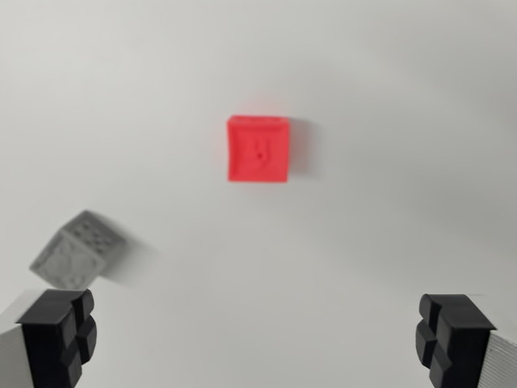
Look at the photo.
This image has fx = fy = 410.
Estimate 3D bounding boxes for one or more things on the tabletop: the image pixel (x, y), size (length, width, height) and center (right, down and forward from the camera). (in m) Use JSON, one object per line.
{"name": "gray cube", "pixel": [84, 246], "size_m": [0.060, 0.057, 0.048], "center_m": [-0.176, 0.060, 0.414]}

